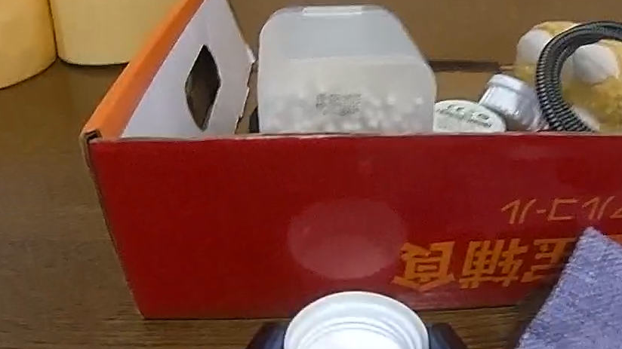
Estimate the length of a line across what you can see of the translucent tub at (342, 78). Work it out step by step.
Actual span ≈ 6.5 cm
Opposite edges: (257, 70), (432, 70)
Span in the image = 432 - 257 = 175 px
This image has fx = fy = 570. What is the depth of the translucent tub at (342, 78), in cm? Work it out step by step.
Distance from the camera = focal length * actual span / span in the image = 570 * 6.5 / 175 = 21.2 cm
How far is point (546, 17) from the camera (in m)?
0.358
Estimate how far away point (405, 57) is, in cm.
21.2
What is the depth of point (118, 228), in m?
0.157
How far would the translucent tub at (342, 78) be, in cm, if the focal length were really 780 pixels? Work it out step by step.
Distance from the camera = focal length * actual span / span in the image = 780 * 6.5 / 175 = 29.0 cm
